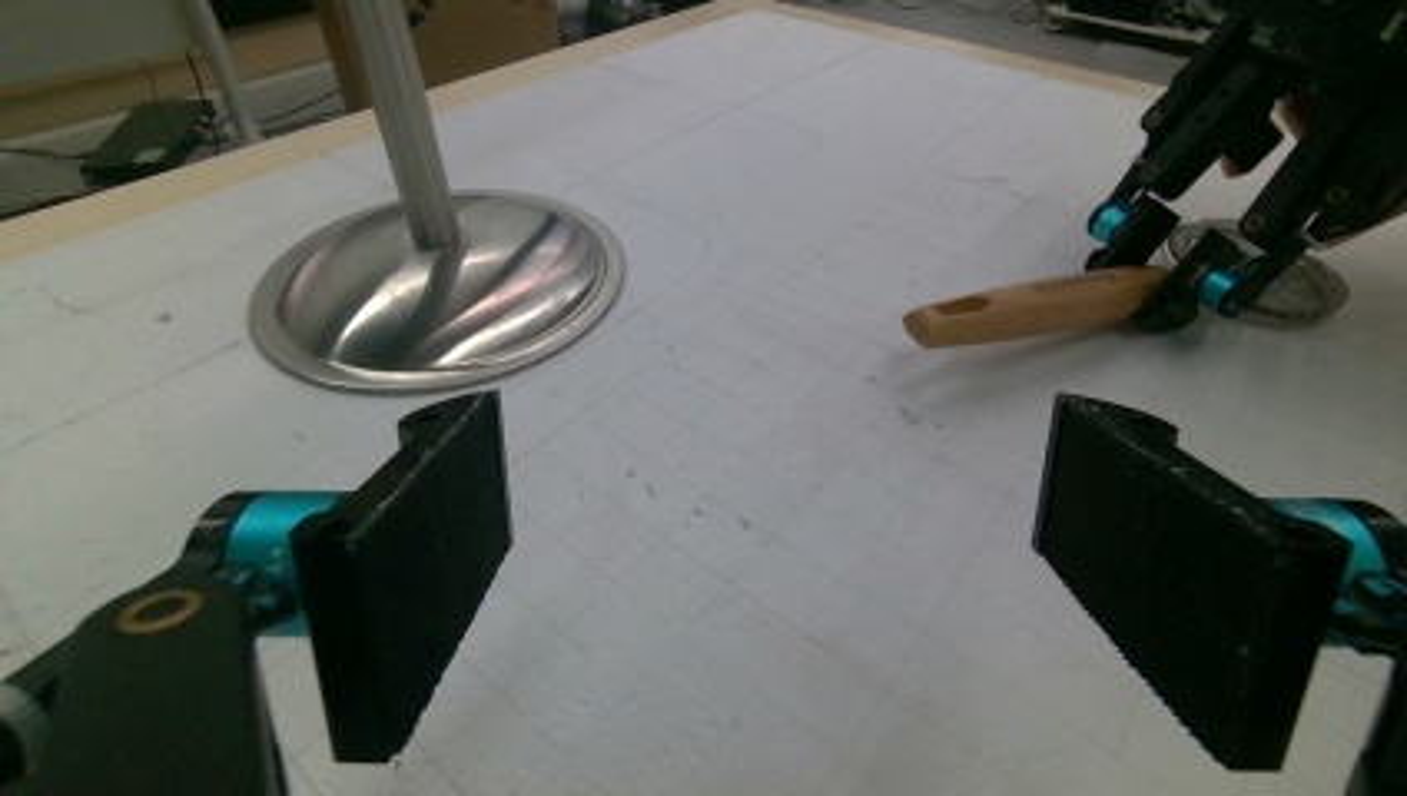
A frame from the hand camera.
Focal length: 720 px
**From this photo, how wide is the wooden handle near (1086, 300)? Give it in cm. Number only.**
2

